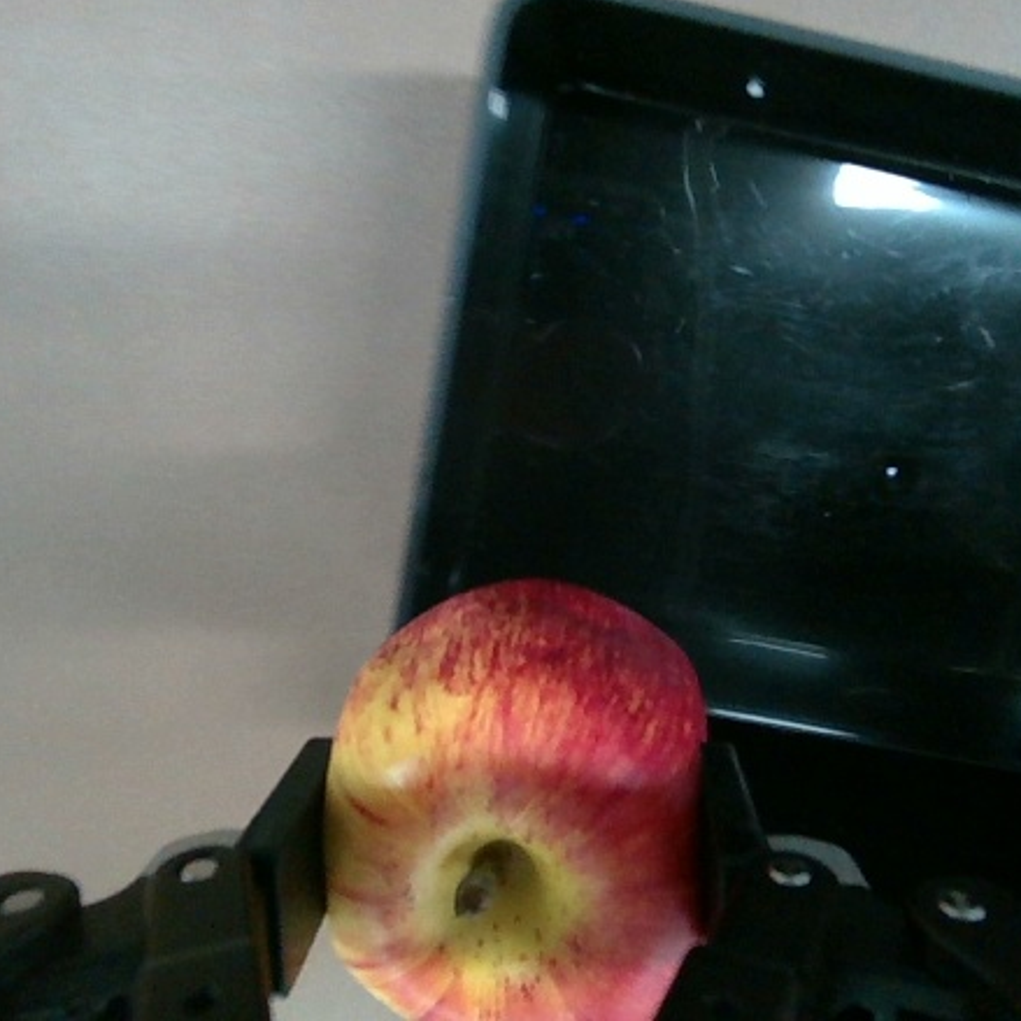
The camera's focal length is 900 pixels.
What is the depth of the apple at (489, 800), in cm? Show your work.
Actual span: about 5.6 cm
Endpoints: (326, 800), (696, 800)
Span in pixels = 696 - 326 = 370 px
Depth = focal length * actual span / span in pixels = 900 * 5.6 / 370 = 13.6 cm
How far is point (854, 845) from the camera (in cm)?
32.5
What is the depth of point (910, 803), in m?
0.346
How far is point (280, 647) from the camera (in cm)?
35.8
